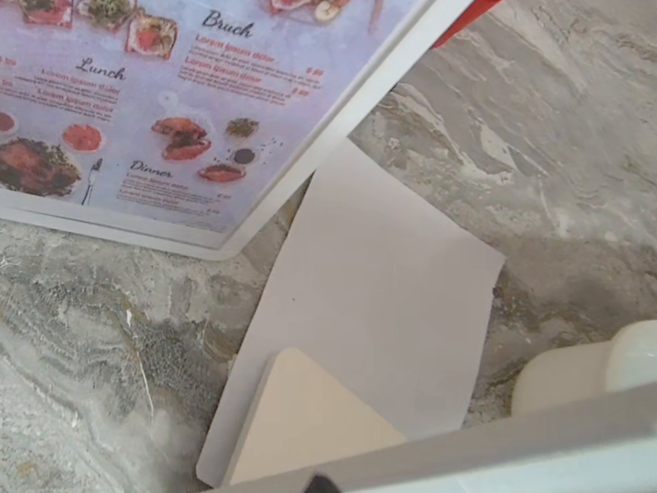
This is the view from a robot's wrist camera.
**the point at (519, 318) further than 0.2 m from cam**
yes

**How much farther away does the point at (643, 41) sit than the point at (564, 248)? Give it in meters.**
0.115

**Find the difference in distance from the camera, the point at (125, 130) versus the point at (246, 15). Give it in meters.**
0.033

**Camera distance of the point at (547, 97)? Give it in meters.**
0.485

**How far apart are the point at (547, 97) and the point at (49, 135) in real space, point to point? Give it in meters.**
0.394

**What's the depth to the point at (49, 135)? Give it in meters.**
0.198

